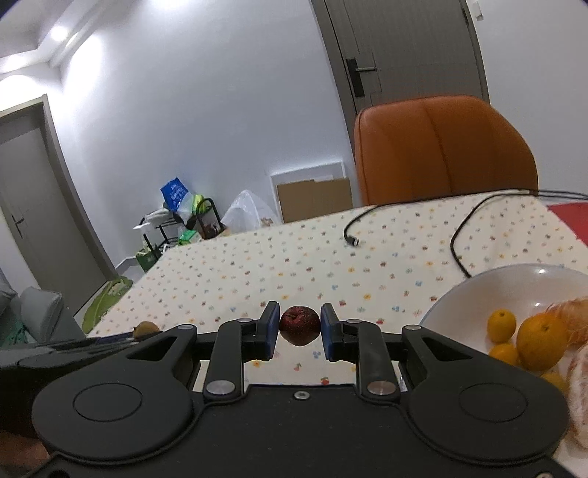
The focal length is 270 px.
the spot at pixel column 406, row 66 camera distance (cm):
120.2
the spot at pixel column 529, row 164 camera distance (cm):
45.7
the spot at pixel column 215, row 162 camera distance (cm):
172.3
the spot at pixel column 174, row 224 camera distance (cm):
195.0
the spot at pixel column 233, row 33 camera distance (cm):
126.4
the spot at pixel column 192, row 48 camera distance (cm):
133.8
